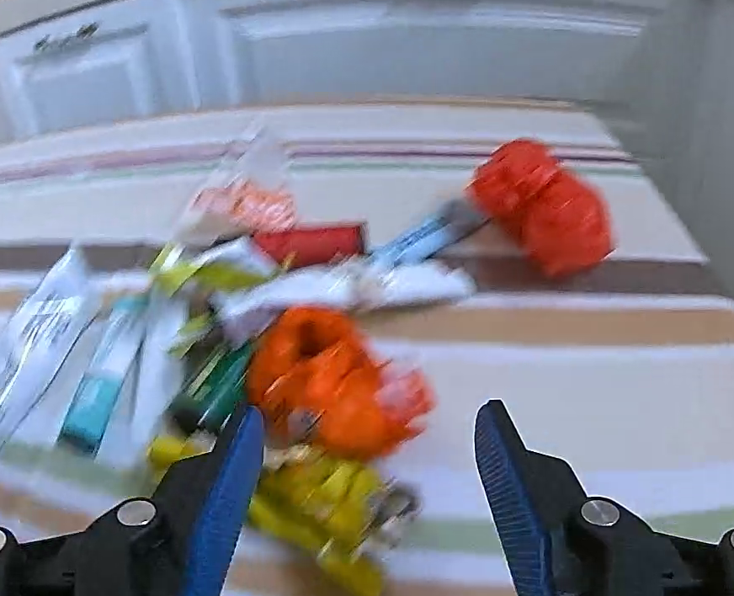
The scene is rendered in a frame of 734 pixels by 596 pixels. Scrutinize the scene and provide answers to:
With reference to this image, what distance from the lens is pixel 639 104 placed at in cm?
71.4

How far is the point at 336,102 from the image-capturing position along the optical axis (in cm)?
44.3

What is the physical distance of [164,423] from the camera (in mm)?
179

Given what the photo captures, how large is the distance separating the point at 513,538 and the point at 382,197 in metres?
0.236

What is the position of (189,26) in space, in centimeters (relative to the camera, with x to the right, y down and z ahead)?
(-26.4, -40.1, 66.3)

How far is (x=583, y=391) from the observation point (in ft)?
0.582

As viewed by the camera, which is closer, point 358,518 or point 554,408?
point 358,518

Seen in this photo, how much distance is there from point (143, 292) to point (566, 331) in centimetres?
19.7

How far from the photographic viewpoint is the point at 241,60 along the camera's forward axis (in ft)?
2.307

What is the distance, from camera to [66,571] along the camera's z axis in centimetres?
6.5

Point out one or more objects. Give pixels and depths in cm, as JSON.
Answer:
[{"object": "yellow foil wrapper", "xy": [319, 500], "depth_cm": 13.8}]

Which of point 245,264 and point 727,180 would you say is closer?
point 245,264

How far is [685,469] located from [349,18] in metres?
0.698

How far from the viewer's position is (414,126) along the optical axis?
0.386 metres

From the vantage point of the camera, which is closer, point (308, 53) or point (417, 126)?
point (417, 126)

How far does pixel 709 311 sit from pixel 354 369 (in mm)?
169

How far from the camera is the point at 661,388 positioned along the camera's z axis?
0.174 meters

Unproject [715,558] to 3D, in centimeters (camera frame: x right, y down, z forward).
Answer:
(5.8, 4.4, 6.4)
